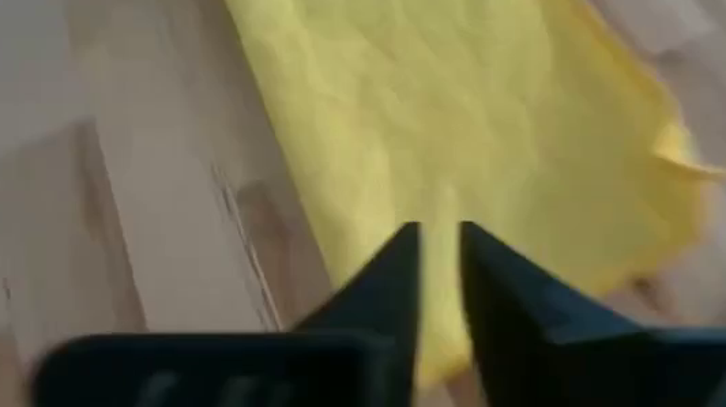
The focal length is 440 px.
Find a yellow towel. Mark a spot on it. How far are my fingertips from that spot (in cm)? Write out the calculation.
Where the fingertips would meet: pixel (439, 240), depth ≈ 10.9 cm
Yellow towel: pixel (466, 106), depth ≈ 18.5 cm
Forward = object depth - fingertip depth = 18.5 - 10.9 = 7.6 cm
Right of the fingertips ≈ 1.9 cm
Down from the fingertips ≈ -4.3 cm
Total distance = √(forward² + right² + down²) = √(7.6² + 1.9² + (-4.3)²) = 8.9 cm
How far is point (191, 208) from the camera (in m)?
0.171
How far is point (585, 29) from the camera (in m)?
0.197
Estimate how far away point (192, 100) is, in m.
0.185
